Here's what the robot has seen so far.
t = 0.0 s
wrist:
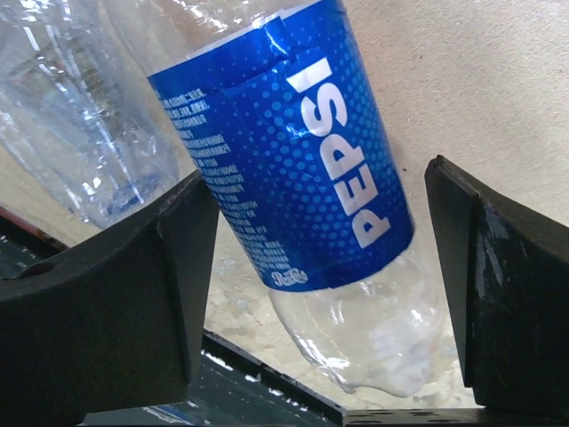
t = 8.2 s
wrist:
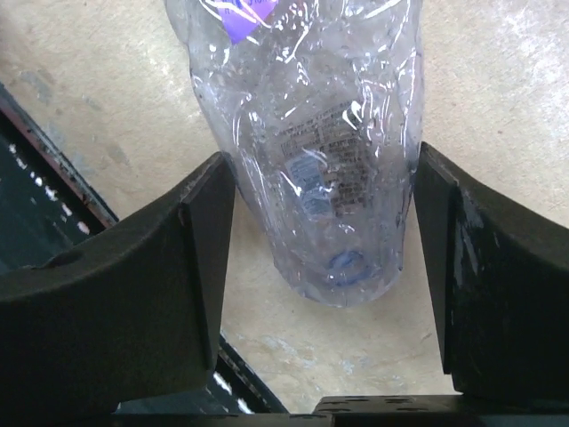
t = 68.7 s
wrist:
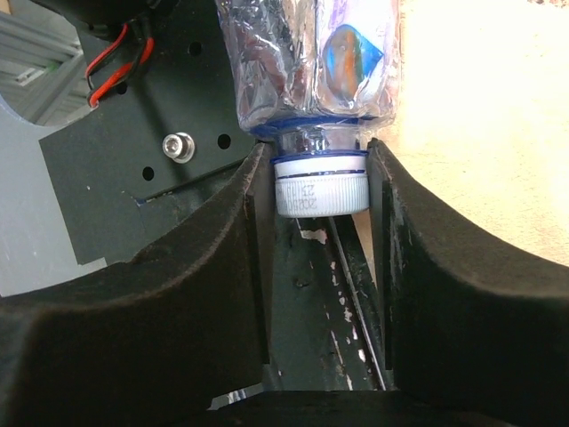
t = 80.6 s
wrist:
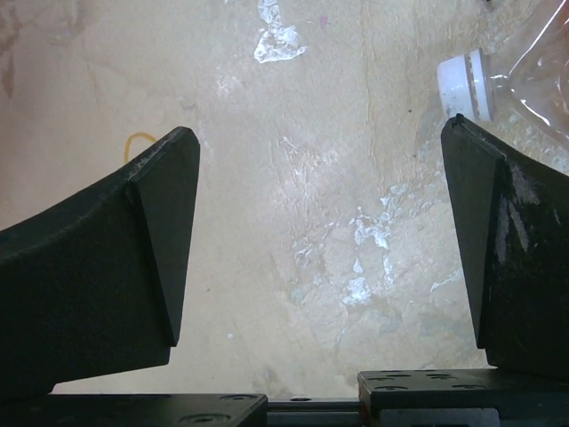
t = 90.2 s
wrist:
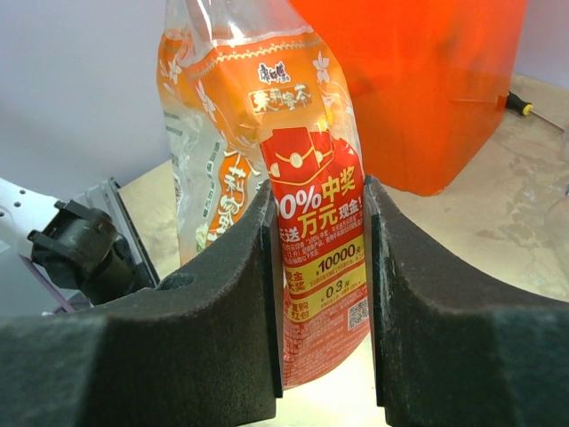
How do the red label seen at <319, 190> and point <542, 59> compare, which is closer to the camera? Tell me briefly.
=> The closer one is the red label seen at <319, 190>.
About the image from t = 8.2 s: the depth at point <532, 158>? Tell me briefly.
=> Somewhere near 14.6 centimetres.
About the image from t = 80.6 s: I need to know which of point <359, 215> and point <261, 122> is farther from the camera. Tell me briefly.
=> Point <261, 122> is deeper.
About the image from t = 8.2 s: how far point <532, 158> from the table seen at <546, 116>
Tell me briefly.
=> Around 1.7 centimetres, point to point.
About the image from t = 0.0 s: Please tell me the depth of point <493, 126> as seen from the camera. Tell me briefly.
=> Roughly 15.7 centimetres.
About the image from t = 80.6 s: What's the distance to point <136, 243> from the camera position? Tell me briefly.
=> Looks like 9.6 centimetres.
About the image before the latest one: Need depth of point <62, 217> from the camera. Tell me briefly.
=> 8.1 centimetres or so.
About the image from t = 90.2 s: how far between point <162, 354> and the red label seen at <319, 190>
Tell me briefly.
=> Estimated: 9.6 centimetres.
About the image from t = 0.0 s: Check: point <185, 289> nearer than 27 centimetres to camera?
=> Yep
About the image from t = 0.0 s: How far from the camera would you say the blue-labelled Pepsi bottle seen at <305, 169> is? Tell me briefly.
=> The depth is 9.7 centimetres.
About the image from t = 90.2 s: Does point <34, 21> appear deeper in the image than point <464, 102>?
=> Yep
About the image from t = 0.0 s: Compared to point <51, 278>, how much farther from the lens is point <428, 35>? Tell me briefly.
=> My estimate is 8.6 centimetres.
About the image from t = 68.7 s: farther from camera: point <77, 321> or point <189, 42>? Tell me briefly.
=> The farther one is point <189, 42>.
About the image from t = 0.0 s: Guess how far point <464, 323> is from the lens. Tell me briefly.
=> Roughly 10.5 centimetres from the viewpoint.
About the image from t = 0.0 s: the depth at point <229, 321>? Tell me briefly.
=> That's 17.5 centimetres.
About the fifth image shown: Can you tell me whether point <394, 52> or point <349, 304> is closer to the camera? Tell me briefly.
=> I'd say point <349, 304>.
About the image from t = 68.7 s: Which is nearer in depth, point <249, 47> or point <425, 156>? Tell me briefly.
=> Point <249, 47>.
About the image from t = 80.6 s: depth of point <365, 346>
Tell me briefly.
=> Depth: 23.5 centimetres.
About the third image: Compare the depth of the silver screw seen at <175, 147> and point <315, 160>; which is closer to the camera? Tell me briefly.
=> Closer: point <315, 160>
